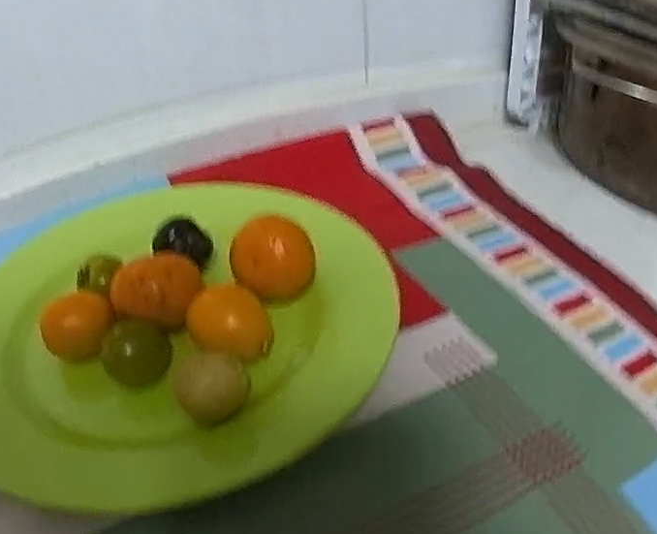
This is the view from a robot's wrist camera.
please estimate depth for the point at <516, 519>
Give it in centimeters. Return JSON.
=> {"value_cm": 19.0}
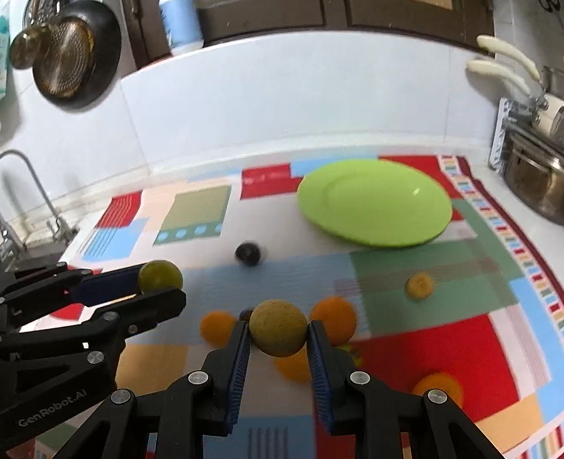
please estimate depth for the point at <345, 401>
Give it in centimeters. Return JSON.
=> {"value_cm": 6.6}
